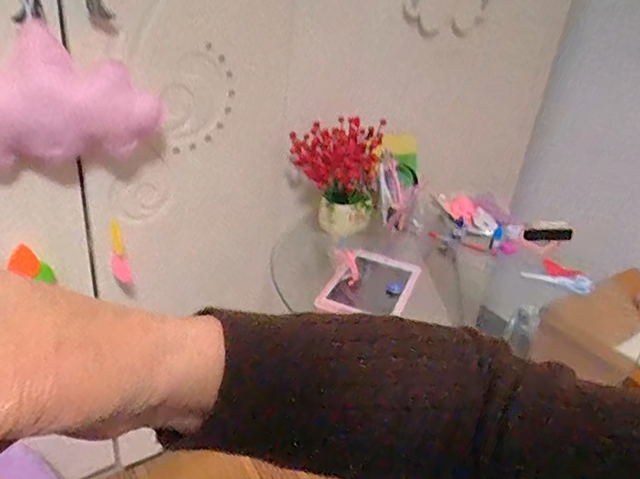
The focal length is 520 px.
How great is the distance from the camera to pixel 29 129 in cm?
75.3

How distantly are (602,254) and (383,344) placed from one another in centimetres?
111.0

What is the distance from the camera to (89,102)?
2.525 ft

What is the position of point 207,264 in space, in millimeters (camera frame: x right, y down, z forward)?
(-232, 53, 1079)

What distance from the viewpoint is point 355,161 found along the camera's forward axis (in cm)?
110.7

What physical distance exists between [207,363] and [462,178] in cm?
110.7

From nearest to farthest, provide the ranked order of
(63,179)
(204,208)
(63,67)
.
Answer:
(63,67) → (63,179) → (204,208)

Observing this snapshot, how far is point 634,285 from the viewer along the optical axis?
1.17 meters

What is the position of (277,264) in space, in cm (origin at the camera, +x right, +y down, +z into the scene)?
(-9.2, 5.3, 112.7)

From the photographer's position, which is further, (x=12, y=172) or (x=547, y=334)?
(x=547, y=334)

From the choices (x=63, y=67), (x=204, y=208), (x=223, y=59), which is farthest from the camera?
(x=204, y=208)

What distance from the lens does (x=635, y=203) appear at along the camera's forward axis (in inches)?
39.80

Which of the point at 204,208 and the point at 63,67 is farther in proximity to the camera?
the point at 204,208

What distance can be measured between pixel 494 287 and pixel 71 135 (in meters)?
0.96

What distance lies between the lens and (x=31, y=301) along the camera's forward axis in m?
0.18

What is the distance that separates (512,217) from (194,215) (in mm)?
716

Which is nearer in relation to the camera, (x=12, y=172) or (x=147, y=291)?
(x=12, y=172)

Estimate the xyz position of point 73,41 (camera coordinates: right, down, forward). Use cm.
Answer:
(-37.0, -29.8, 78.4)

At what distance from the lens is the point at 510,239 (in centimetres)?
109.4

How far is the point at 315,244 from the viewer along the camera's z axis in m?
1.13

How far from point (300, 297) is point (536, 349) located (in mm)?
503

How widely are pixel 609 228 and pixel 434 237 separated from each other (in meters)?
0.38

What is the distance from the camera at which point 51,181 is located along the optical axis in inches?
33.93
